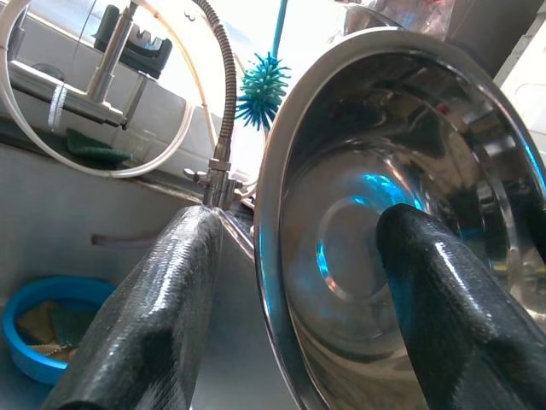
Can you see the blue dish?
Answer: Yes.
